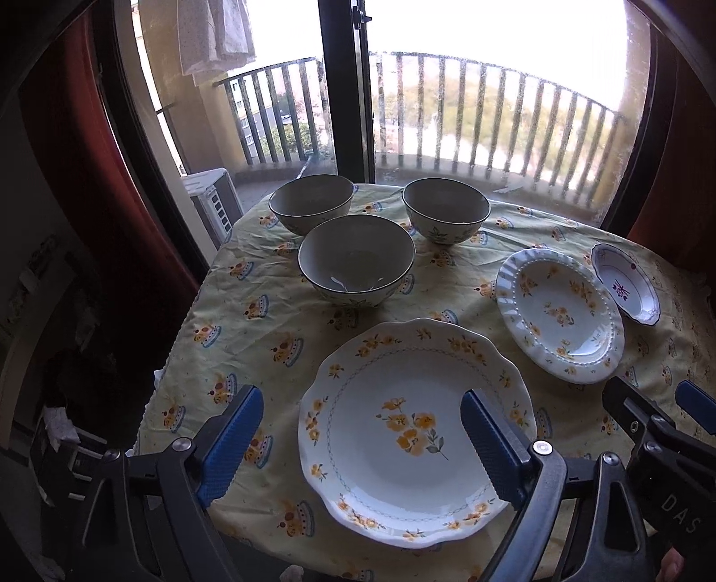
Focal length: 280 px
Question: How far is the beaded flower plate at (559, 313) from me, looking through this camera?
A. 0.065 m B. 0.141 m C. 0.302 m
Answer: C.

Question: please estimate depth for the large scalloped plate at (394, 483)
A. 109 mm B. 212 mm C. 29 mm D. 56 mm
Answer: B.

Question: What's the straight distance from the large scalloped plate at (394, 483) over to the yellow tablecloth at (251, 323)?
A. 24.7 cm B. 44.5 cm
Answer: A.

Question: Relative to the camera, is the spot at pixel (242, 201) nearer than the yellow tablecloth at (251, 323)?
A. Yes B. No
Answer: B.

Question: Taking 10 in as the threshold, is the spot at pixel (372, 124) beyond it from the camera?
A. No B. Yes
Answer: B.

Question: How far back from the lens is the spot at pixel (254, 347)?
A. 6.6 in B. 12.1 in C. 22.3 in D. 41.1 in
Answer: B.

